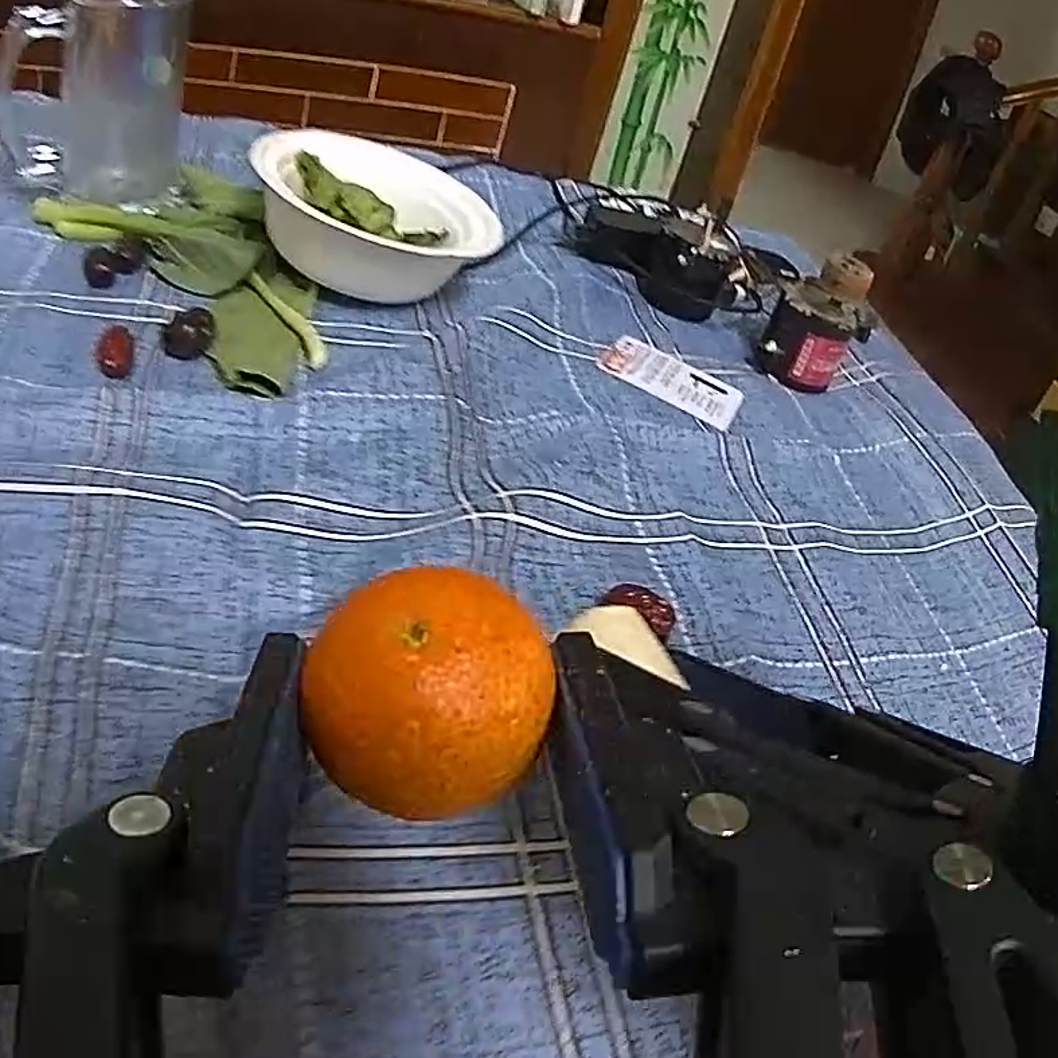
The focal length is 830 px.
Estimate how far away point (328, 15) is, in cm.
100.9
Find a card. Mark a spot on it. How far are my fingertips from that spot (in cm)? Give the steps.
Where the fingertips would meet: pixel (426, 656), depth ≈ 13.1 cm
Card: pixel (672, 383), depth ≈ 47.2 cm
Ahead = object depth - fingertip depth = 47.2 - 13.1 = 34.1 cm
Right of the fingertips ≈ 14.4 cm
Down from the fingertips ≈ -6.8 cm
Straight-line distance = sqrt(ahead^2 + right^2 + down^2) = sqrt(34.1^2 + 14.4^2 + (-6.8)^2) = 37.6 cm
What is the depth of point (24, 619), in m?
0.25
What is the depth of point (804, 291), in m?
0.51
